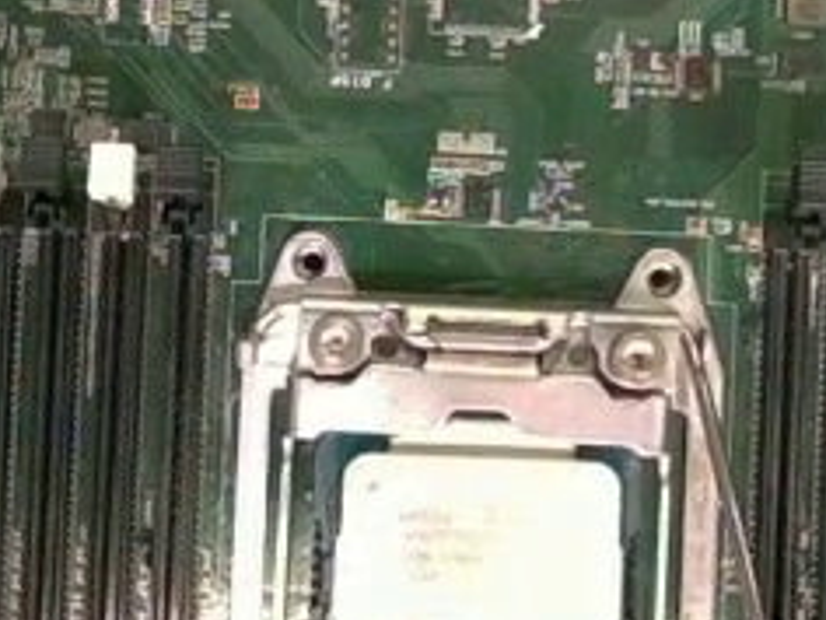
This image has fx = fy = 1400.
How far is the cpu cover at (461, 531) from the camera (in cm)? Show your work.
Real span: about 7.5 cm
Edges: (236, 523), (715, 542)
Apparent span = sqrt((715 - 236)^2 + (542 - 523)^2) = 479 px
Distance from the camera = focal length * real span / apparent span = 1400 * 7.5 / 479 = 21.9 cm
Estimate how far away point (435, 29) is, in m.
0.22
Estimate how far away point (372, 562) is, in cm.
21.2
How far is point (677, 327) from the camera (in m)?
0.21
